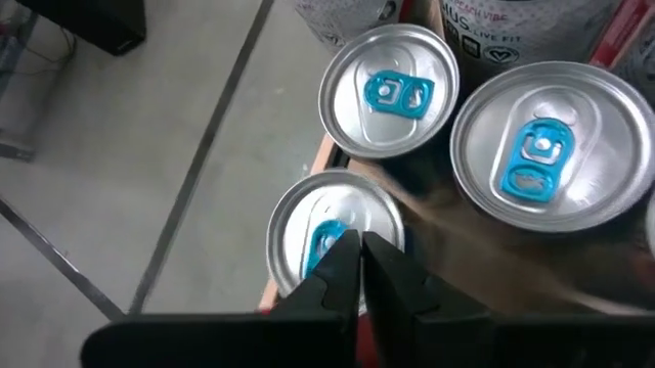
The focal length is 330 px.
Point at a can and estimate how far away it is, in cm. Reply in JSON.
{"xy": [551, 138], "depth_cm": 9.3}
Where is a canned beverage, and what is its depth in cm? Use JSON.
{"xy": [390, 85], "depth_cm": 11.6}
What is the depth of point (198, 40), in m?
1.74
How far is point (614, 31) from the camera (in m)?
0.10
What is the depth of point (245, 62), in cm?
156.2
